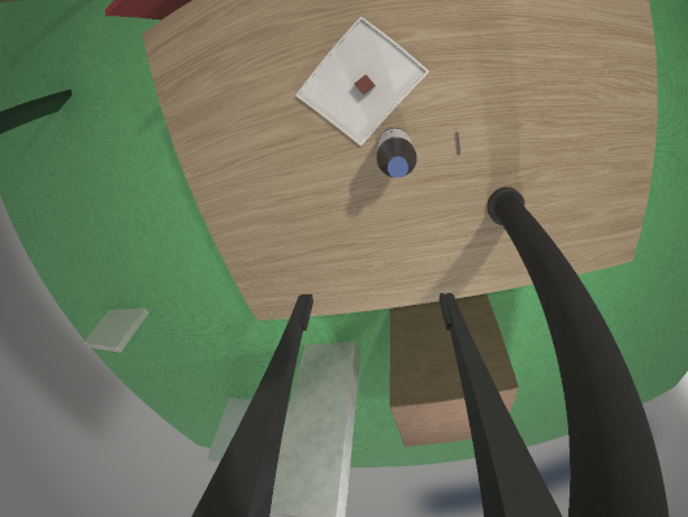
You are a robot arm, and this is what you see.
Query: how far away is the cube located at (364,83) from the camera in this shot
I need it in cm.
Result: 46.8
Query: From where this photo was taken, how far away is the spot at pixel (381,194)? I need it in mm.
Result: 621
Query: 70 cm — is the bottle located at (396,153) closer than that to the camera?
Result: Yep.
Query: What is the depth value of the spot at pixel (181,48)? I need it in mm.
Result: 473
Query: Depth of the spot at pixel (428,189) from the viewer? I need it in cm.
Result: 59.9
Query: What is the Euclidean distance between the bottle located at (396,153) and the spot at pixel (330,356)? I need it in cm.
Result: 169.0
